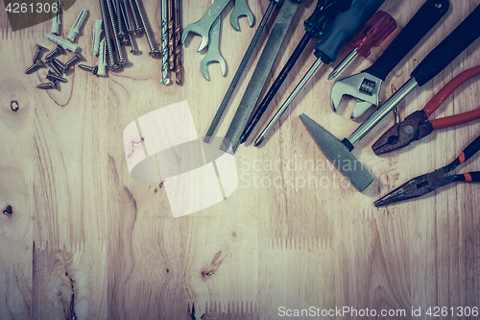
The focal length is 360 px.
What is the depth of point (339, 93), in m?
0.375
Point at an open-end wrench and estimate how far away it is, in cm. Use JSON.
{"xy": [213, 50], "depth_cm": 38.5}
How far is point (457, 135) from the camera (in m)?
0.391
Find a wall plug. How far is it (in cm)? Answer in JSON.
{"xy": [102, 60], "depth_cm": 38.2}
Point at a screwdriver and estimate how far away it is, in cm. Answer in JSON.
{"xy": [368, 38], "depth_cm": 35.8}
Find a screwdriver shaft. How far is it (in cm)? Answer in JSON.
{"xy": [276, 86], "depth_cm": 37.2}
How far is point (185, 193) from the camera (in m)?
0.389
